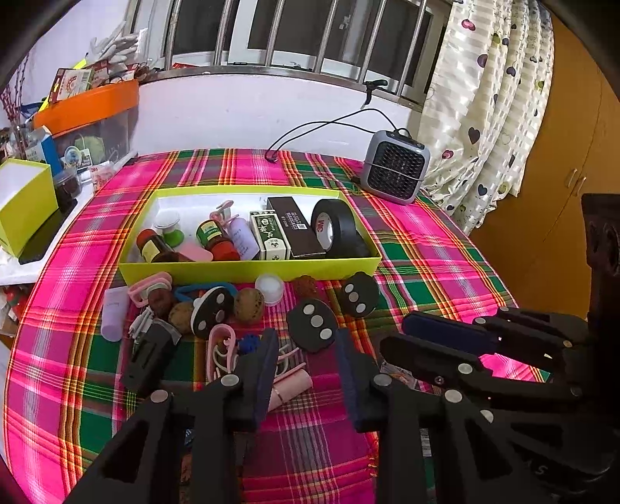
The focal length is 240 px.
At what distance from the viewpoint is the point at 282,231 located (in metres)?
0.248

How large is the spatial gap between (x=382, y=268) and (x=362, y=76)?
2.048 feet

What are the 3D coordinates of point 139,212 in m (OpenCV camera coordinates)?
(-0.252, -0.090, 0.284)

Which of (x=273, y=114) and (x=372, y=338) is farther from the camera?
(x=273, y=114)

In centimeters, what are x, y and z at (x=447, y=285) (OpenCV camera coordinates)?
(20.0, 1.9, 29.7)

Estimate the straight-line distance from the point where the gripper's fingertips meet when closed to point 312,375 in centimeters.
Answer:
7.4

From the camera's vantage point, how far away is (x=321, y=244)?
10.43 inches

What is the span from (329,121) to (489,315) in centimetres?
64.5

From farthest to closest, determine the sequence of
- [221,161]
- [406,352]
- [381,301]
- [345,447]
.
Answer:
[221,161] → [381,301] → [345,447] → [406,352]

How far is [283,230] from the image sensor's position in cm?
25.0

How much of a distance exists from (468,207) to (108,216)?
119.3cm

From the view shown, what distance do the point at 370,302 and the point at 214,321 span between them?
0.461 feet

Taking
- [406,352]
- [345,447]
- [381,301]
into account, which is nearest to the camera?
[406,352]

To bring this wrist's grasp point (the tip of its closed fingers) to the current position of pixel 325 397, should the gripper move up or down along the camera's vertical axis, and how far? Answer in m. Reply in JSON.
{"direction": "down", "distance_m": 0.066}

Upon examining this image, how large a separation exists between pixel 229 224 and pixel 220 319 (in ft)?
0.418

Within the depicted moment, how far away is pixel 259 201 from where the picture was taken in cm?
32.8

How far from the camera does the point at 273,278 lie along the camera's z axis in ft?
0.733

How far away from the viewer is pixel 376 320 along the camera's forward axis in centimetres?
23.5

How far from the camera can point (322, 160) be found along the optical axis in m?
0.536

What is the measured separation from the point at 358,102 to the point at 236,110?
0.360 metres

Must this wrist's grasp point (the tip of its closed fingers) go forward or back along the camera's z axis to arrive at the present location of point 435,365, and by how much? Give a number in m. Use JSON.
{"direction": "back", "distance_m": 0.039}

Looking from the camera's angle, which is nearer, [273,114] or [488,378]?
[488,378]

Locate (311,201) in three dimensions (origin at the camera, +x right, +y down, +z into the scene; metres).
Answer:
(0.006, -0.106, 0.347)

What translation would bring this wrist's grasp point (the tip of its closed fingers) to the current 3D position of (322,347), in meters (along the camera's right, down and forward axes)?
(0.012, 0.028, 0.060)

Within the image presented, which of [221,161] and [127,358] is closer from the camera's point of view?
[127,358]

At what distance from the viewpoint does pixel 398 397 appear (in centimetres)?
6.7

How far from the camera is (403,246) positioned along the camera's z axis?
0.338m
